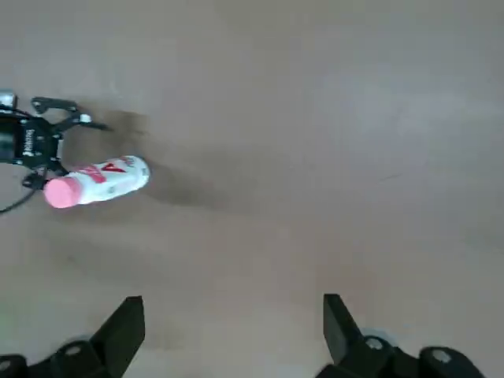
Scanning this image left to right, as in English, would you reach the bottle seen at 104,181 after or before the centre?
Before

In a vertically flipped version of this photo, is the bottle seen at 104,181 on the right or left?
Left

